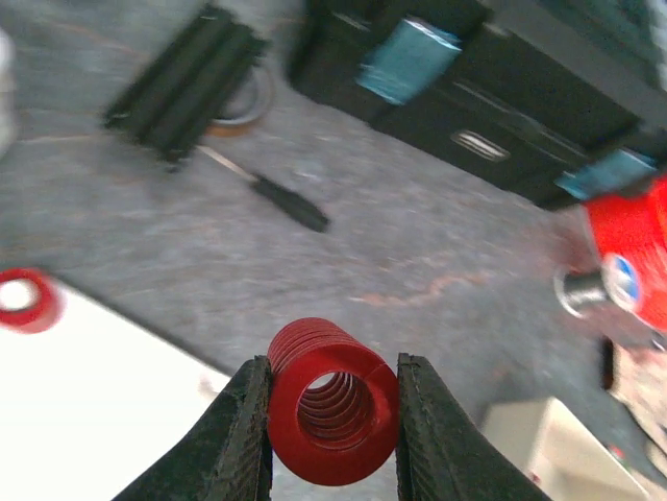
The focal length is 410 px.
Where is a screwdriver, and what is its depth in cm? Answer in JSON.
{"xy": [288, 200], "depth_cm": 35.5}
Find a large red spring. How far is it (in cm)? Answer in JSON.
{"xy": [331, 428], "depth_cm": 9.1}
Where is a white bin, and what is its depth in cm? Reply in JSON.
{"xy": [538, 435], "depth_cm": 33.7}
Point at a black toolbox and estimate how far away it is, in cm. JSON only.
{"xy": [549, 89], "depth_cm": 34.6}
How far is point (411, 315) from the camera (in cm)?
39.1
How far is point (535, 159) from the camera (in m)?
0.429
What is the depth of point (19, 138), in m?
0.282
